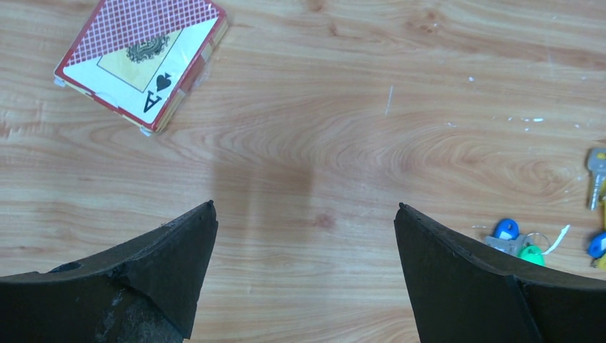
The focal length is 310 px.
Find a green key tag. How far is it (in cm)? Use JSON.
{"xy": [531, 253], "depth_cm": 25.7}
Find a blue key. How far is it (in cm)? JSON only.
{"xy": [508, 230], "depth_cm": 25.5}
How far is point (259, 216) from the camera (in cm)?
22.8
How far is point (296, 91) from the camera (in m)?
0.225
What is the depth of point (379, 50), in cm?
23.2
